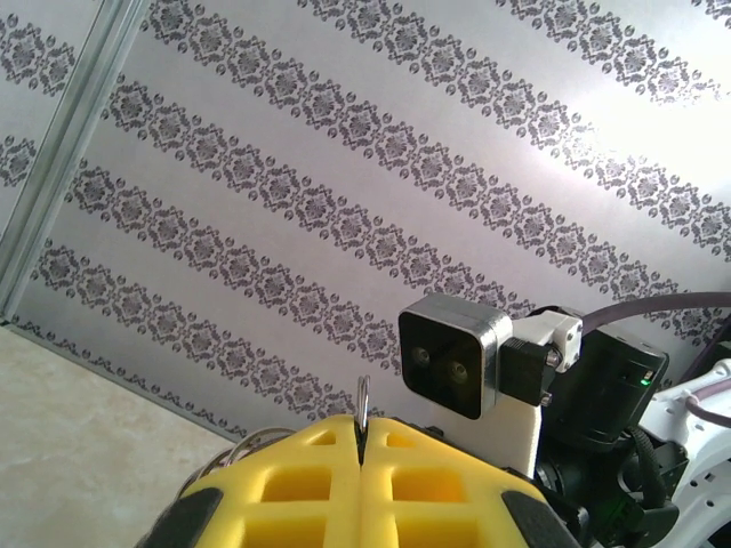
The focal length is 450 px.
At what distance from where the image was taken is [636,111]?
2.108 feet

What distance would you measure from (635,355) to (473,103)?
51.5 centimetres

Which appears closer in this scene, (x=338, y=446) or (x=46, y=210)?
(x=338, y=446)

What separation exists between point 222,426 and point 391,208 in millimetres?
437

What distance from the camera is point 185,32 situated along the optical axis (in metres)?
0.62

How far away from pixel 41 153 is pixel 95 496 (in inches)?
18.36

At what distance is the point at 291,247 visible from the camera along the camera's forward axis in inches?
26.54

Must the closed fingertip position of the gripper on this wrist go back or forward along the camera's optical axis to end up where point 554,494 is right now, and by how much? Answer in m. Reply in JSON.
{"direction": "forward", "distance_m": 0.086}

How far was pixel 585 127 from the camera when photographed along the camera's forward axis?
646 millimetres

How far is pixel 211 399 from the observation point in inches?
28.07

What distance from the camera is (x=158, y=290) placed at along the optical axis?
684 mm

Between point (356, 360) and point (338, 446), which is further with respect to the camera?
point (356, 360)

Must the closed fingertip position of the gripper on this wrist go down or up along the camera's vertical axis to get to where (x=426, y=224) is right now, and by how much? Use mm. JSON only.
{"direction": "up", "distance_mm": 114}

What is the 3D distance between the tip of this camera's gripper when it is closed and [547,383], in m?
0.11

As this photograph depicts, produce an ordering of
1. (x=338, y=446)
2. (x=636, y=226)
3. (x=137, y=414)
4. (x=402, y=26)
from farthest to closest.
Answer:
(x=636, y=226), (x=402, y=26), (x=137, y=414), (x=338, y=446)

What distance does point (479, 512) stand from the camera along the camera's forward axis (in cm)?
6.0

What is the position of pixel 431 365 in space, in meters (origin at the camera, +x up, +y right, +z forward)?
(-0.037, 0.031, 0.187)

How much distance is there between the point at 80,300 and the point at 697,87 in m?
0.97

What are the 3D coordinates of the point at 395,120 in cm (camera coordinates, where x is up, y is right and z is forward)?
(22.6, 5.4, 64.3)

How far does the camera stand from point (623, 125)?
0.65 metres

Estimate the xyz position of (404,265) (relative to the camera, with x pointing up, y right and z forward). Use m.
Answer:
(0.019, 0.071, 0.679)

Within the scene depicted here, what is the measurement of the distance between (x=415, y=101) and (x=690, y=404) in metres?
0.49

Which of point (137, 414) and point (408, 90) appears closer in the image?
point (137, 414)

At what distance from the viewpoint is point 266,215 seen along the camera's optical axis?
66.6cm

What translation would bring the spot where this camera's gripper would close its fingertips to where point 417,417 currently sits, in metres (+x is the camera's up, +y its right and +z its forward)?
(-0.190, 0.095, 0.627)

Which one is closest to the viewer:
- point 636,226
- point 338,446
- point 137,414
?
point 338,446

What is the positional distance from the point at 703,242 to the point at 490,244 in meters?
0.33
